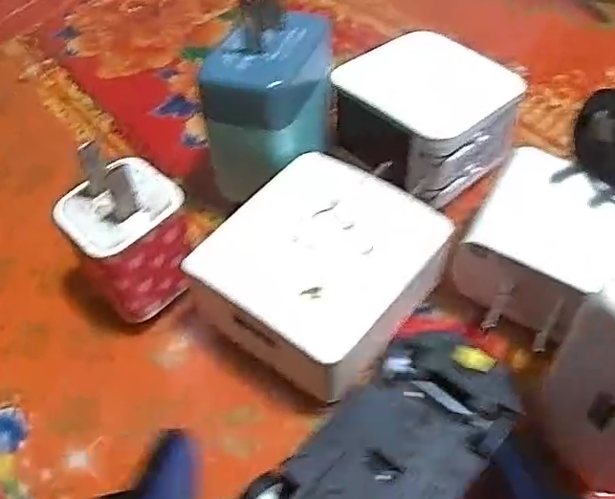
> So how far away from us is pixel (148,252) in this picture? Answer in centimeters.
About 16.6 centimeters.
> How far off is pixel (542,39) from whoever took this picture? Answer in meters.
It's roughly 0.290 meters from the lens.
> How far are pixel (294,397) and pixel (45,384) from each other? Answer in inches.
~3.2 inches
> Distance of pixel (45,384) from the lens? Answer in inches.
That's 6.8 inches.
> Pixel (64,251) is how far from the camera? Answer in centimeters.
20.6 centimeters from the camera.
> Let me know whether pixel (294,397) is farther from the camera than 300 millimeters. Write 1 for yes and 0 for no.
0
